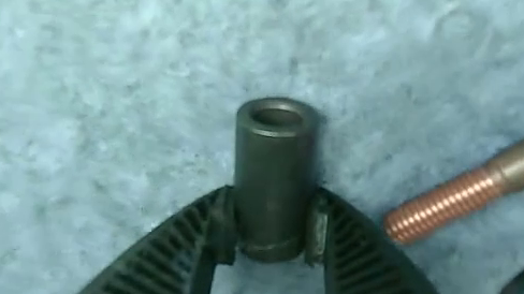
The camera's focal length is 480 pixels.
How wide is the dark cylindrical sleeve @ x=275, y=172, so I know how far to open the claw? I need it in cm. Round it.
I'd put it at 2 centimetres.
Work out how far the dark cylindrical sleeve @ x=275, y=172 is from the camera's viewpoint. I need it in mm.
About 98 millimetres from the camera.
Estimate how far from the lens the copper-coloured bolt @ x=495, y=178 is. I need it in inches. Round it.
Close to 4 inches.
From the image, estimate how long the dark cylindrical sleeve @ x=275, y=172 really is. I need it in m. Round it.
I make the dark cylindrical sleeve @ x=275, y=172 about 0.04 metres.
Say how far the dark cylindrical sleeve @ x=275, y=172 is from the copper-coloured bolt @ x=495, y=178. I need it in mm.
That's roughly 49 millimetres.
